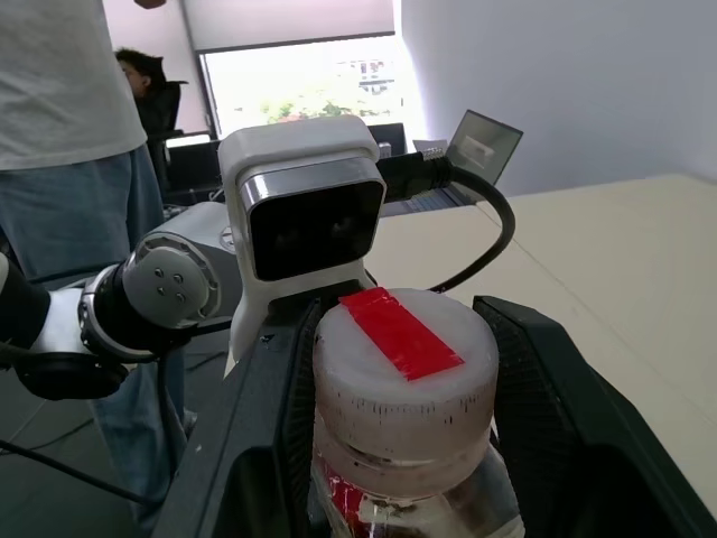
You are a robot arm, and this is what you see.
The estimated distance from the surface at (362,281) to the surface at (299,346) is 8.5 centimeters.
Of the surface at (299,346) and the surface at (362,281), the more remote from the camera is the surface at (362,281).
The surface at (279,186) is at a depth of 11.6 centimeters.
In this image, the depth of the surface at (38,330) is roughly 26.8 centimeters.
